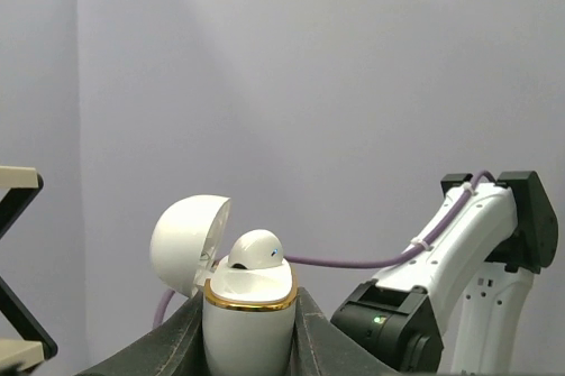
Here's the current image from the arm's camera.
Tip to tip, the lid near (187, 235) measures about 2.9 centimetres.
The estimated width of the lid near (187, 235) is 1.8 centimetres.
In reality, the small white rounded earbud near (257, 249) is 1.5 centimetres wide.
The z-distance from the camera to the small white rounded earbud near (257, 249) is 12.6 centimetres.
